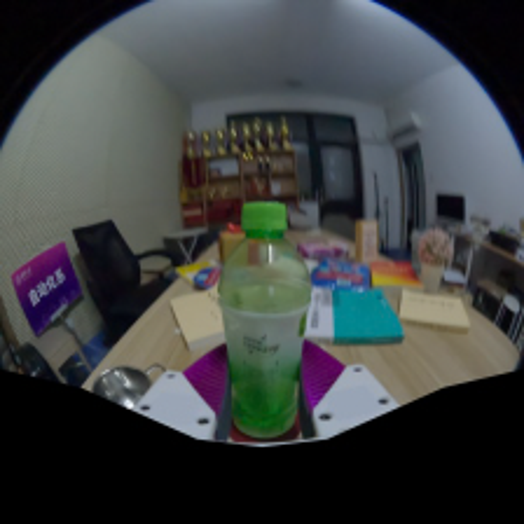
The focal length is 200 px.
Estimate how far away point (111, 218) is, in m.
1.397
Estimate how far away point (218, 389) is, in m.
0.083
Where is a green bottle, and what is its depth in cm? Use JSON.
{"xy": [265, 288], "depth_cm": 9.1}
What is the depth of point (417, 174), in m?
2.450
